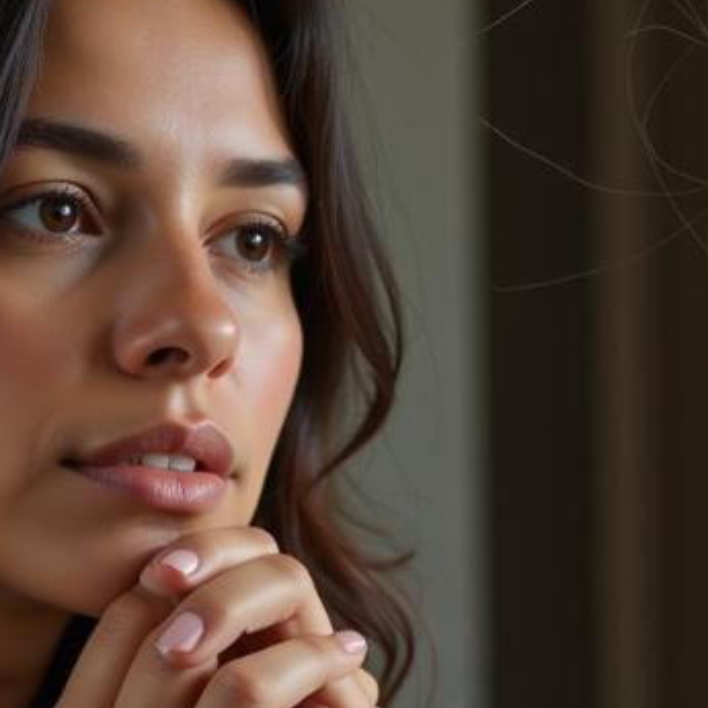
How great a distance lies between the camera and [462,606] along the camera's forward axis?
84 centimetres

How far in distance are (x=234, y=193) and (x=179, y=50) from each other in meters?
0.06

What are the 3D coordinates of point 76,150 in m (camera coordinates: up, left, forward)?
(0.07, 0.10, 0.82)

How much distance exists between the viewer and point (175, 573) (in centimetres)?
83

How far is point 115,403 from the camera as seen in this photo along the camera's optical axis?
81 cm

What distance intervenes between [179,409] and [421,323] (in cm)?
10

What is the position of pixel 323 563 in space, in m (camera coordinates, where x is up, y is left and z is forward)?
(-0.09, 0.01, 0.94)

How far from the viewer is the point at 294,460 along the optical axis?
935 mm

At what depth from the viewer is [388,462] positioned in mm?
876

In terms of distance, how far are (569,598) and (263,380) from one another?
0.15m

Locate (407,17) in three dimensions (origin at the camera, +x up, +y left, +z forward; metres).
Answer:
(0.12, -0.02, 0.84)

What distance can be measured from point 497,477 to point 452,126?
0.43 feet

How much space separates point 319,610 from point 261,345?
0.10 metres

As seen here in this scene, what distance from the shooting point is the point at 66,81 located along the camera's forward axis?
0.83m

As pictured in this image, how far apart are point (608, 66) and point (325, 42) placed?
124 millimetres

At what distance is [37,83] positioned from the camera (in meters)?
0.83

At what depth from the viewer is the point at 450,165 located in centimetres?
84

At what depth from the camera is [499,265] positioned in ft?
2.71
